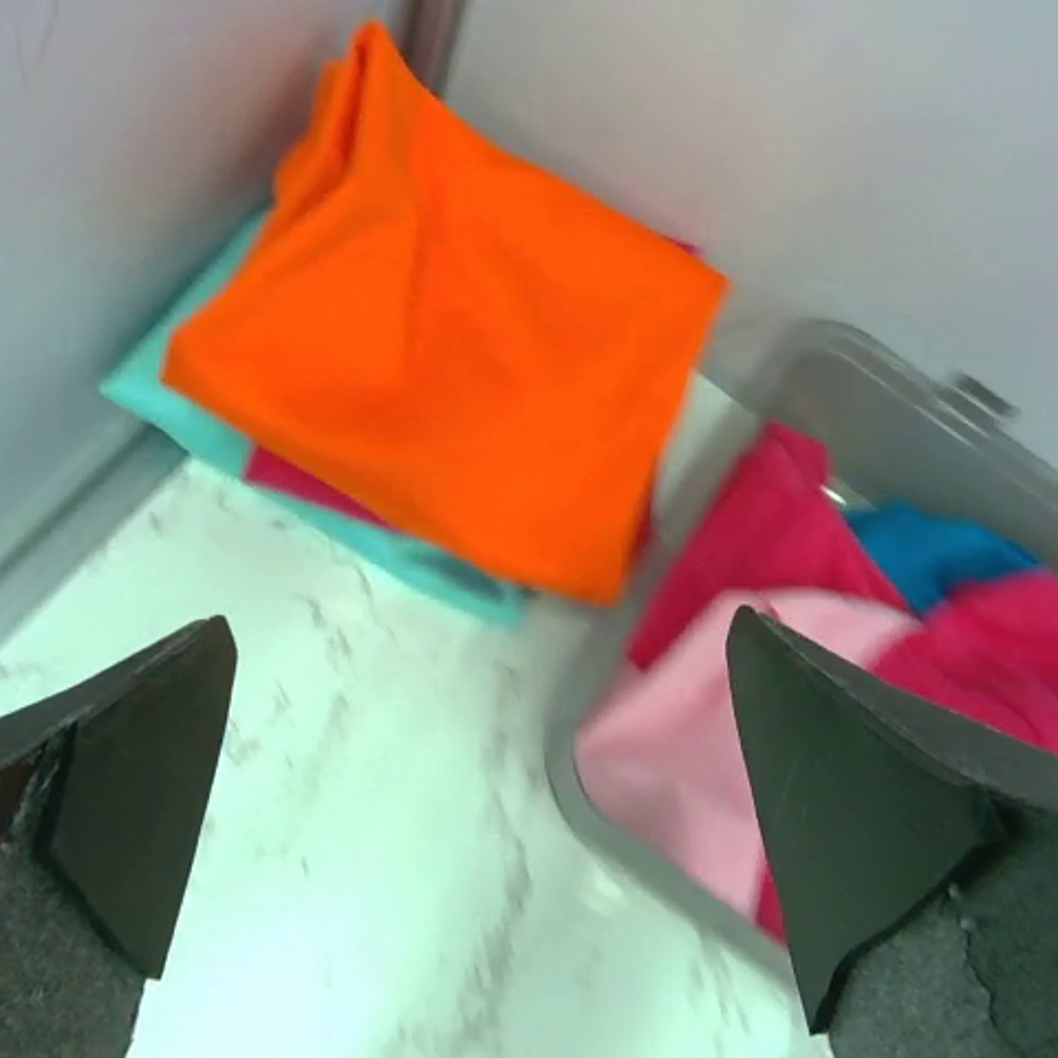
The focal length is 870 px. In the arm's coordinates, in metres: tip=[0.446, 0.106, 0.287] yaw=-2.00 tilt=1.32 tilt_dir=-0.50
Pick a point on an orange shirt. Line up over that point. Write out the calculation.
Orange shirt: at (452, 353)
Going straight down, the gripper lands at: (320, 817)
Gap right in the image ~ 0.034 m
Gap up in the image ~ 0.189 m
Image right, in the arm's axes = (cos(yaw), sin(yaw)) = (cos(-2.00), sin(-2.00)) = (-0.416, -0.909)
Image up, in the arm's axes = (-sin(yaw), cos(yaw)) = (0.909, -0.416)
Move = gap right * image right + gap up * image up = 0.034 * (-0.416, -0.909) + 0.189 * (0.909, -0.416) = (0.158, -0.110) m
New position = tip + move = (0.446, 0.106) + (0.158, -0.110) = (0.604, -0.004) m
Distance to move = sqrt(0.158**2 + (-0.110)**2) = 0.193 m
Lined up before moving (within 0.02 m)? 0.193 >= 0.02, so no
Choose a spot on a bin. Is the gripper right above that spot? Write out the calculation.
Bin: at (827, 364)
Going straight down, the gripper lands at: (320, 817)
Gap right in the image ~ 0.244 m
Gap up in the image ~ 0.229 m
Image right, in the arm's axes = (cos(yaw), sin(yaw)) = (cos(-2.00), sin(-2.00)) = (-0.416, -0.909)
Image up, in the arm's axes = (-sin(yaw), cos(yaw)) = (0.909, -0.416)
Move = gap right * image right + gap up * image up = 0.244 * (-0.416, -0.909) + 0.229 * (0.909, -0.416) = (0.107, -0.317) m
New position = tip + move = (0.446, 0.106) + (0.107, -0.317) = (0.553, -0.211) m
Distance to move = sqrt(0.107**2 + (-0.317)**2) = 0.335 m
Lined up (within 0.02 m)? 0.335 >= 0.02, so no
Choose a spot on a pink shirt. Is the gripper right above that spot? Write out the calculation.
Pink shirt: at (673, 750)
Going straight down, the gripper lands at: (320, 817)
Gap right in the image ~ 0.135 m
Gap up in the image ~ 0.021 m
Image right, in the arm's axes = (cos(yaw), sin(yaw)) = (cos(-2.00), sin(-2.00)) = (-0.416, -0.909)
Image up, in the arm's axes = (-sin(yaw), cos(yaw)) = (0.909, -0.416)
Move = gap right * image right + gap up * image up = 0.135 * (-0.416, -0.909) + 0.021 * (0.909, -0.416) = (-0.037, -0.131) m
New position = tip + move = (0.446, 0.106) + (-0.037, -0.131) = (0.409, -0.025) m
Distance to move = sqrt((-0.037)**2 + (-0.131)**2) = 0.136 m
Lined up (within 0.02 m)? 0.136 >= 0.02, so no
